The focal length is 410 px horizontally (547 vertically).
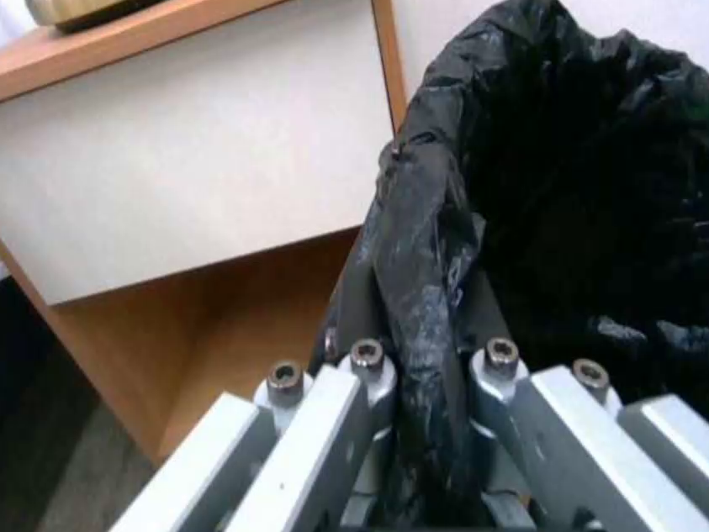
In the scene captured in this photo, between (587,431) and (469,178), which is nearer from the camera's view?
(587,431)

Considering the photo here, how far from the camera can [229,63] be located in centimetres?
28.9

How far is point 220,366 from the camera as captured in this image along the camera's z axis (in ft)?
2.02

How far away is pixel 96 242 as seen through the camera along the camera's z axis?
0.38 m

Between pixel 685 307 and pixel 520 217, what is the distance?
0.10 m

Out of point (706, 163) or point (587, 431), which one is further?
point (706, 163)

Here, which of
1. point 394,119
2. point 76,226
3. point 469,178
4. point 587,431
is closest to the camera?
point 587,431

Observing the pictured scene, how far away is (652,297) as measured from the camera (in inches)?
8.14

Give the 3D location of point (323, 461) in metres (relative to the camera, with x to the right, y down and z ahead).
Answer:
(-0.005, 0.025, 0.069)

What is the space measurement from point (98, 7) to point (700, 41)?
83.8 cm

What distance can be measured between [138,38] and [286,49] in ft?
0.32

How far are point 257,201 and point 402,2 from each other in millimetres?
422

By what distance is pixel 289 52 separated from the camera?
0.28 m

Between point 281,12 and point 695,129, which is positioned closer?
point 695,129

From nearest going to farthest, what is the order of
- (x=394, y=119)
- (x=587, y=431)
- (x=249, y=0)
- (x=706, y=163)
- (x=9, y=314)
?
(x=587, y=431) → (x=706, y=163) → (x=249, y=0) → (x=394, y=119) → (x=9, y=314)

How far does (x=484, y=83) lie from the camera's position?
14.2 cm

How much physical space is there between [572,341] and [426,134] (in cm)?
14.0

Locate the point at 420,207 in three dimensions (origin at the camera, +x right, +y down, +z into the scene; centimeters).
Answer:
(1.8, -1.2, 11.2)

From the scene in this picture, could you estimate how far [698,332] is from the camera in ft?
0.66

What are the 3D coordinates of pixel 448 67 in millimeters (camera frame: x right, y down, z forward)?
(33, -53, 142)

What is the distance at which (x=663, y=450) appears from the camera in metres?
0.07

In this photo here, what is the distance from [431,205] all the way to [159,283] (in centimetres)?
56.6

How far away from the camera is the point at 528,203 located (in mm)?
191
